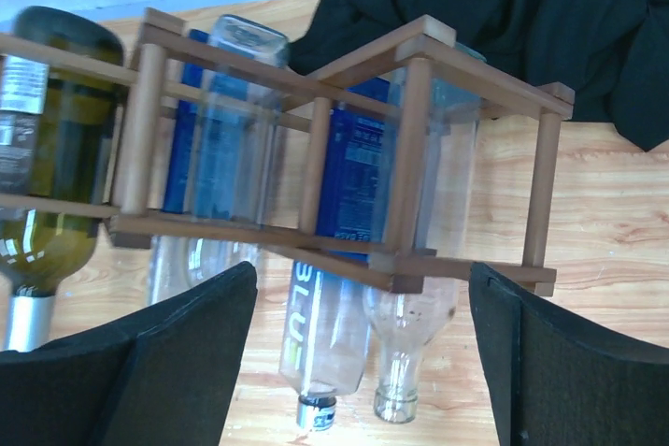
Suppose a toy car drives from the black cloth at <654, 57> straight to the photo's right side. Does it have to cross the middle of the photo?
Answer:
no
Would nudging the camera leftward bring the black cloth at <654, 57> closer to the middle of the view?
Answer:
no
